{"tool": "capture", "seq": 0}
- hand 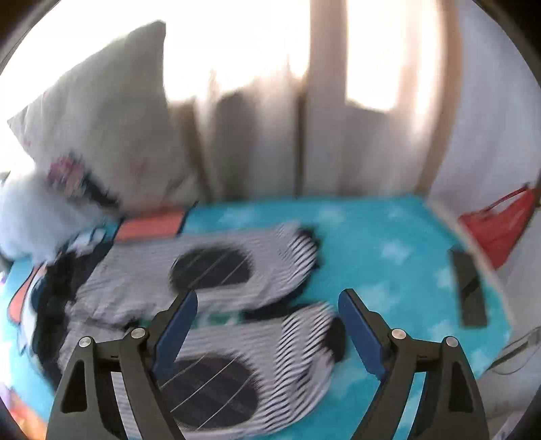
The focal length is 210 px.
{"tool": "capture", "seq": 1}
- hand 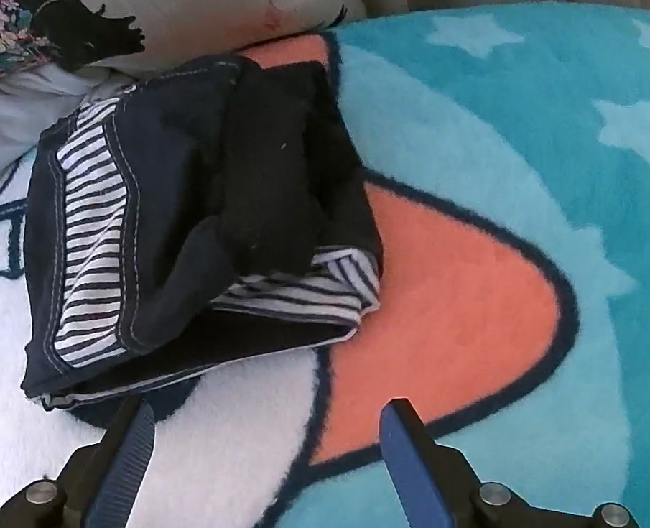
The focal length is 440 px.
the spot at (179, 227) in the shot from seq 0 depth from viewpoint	31.5 cm
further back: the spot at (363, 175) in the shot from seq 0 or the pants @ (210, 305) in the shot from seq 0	the spot at (363, 175) in the shot from seq 0
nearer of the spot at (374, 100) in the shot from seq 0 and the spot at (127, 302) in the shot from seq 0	the spot at (127, 302) in the shot from seq 0
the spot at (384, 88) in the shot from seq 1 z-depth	23.3 cm
